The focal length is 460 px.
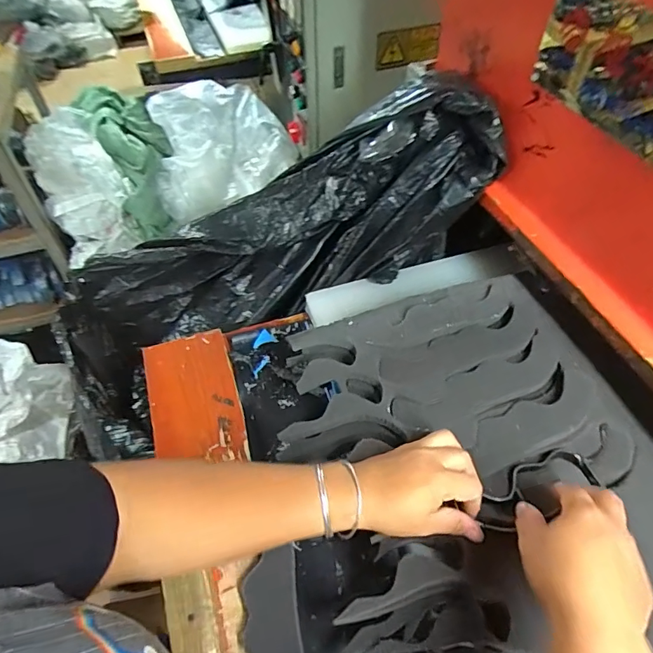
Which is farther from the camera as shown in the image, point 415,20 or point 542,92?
point 415,20

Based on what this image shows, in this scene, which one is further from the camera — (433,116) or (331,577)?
(433,116)

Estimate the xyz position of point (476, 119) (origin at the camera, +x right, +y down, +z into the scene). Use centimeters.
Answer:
(18.6, -25.6, 57.3)

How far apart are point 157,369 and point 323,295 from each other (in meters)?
0.255

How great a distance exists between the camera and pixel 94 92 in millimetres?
1234

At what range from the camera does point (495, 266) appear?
729mm

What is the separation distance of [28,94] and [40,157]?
831 mm

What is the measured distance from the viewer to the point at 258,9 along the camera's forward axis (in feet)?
4.254

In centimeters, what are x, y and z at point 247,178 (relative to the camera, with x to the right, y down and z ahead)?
(-21.7, -40.6, 127.0)

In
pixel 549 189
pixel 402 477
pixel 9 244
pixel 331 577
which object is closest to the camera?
pixel 402 477

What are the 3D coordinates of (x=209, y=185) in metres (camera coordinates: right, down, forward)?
(-0.298, -0.360, 1.186)

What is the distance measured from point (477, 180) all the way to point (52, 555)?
586mm

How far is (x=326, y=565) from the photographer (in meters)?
0.490

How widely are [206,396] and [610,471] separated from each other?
0.462 m

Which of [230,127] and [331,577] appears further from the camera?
[230,127]

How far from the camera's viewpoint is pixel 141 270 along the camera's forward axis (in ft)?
2.768

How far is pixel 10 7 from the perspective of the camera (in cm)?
209.9

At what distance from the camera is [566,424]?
478 millimetres

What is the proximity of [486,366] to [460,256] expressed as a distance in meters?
0.266

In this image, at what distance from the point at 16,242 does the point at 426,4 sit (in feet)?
3.679

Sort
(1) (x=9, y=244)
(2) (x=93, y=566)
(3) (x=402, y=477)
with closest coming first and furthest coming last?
(2) (x=93, y=566), (3) (x=402, y=477), (1) (x=9, y=244)

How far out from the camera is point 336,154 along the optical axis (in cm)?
65.0

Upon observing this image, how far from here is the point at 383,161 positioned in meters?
0.648
